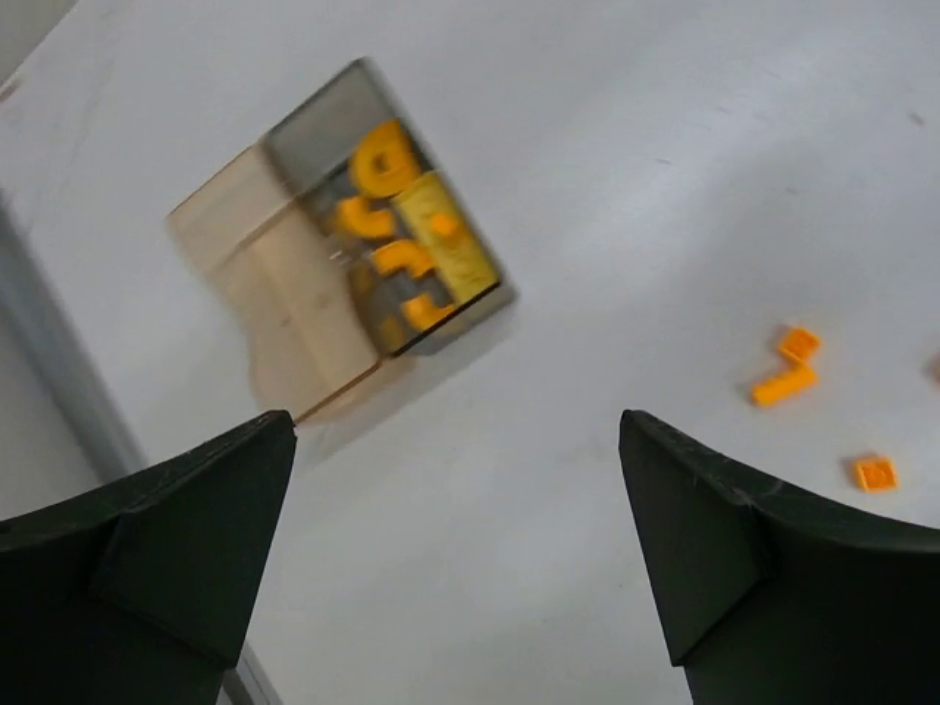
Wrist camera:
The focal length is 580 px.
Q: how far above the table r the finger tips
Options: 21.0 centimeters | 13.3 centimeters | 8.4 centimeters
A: 21.0 centimeters
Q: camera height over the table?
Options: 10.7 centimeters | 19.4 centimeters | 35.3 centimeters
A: 35.3 centimeters
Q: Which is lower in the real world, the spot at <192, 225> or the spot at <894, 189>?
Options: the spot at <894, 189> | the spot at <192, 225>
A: the spot at <894, 189>
